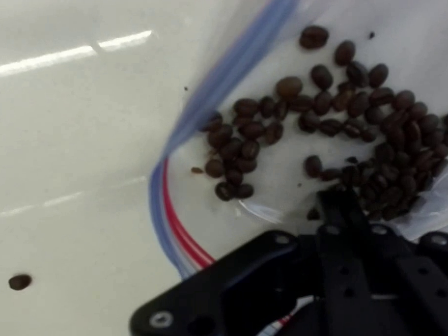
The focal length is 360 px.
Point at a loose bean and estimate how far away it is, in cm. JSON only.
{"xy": [20, 281], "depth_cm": 16.6}
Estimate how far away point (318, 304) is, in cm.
9.3
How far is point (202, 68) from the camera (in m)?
0.135
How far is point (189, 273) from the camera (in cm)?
18.5
